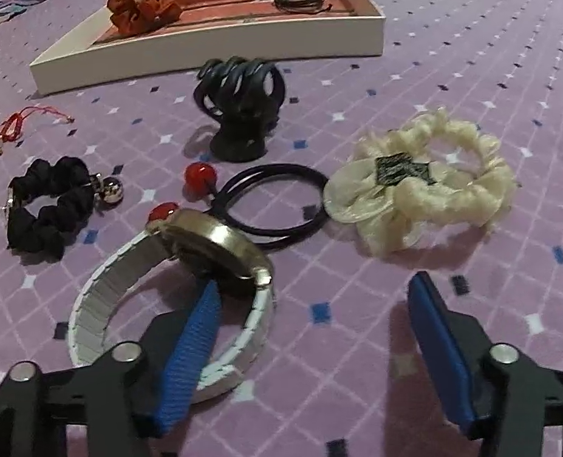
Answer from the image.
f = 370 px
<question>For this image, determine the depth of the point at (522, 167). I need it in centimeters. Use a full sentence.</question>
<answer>The distance from the camera to the point at (522, 167) is 17.6 cm.</answer>
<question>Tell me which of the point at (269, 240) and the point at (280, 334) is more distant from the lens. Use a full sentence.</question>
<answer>Comparing how far the point at (269, 240) and the point at (280, 334) are from the camera, the farther is the point at (269, 240).</answer>
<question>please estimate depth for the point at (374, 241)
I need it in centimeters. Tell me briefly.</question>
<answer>The depth of the point at (374, 241) is 14.7 cm.</answer>
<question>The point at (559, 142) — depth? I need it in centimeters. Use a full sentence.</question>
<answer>The camera is separated from the point at (559, 142) by 18.8 cm.</answer>
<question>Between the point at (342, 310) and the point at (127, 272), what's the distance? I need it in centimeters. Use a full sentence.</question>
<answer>Measured in 3D, the distance from the point at (342, 310) to the point at (127, 272) is 8.1 cm.</answer>
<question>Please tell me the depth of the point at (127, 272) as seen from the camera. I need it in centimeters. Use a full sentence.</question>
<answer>The camera's distance to the point at (127, 272) comes out to 13.4 cm.</answer>
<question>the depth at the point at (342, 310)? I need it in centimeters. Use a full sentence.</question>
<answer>In this image, the depth of the point at (342, 310) is roughly 13.4 cm.</answer>
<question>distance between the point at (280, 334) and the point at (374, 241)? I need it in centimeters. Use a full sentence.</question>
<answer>The real-world distance between the point at (280, 334) and the point at (374, 241) is approximately 5.2 cm.</answer>
